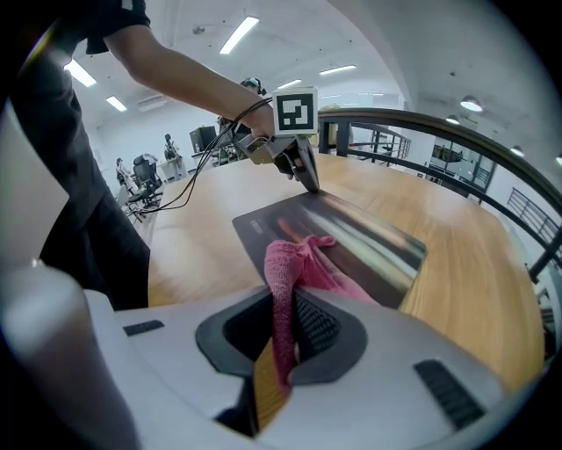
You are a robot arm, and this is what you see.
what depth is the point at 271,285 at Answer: Approximately 0.094 m.
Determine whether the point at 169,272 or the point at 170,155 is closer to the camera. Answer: The point at 169,272.
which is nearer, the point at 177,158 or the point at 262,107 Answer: The point at 262,107.
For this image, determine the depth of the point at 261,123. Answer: Approximately 0.197 m.
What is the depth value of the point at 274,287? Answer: Approximately 0.092 m.
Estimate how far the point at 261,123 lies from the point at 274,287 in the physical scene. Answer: Approximately 0.245 m.
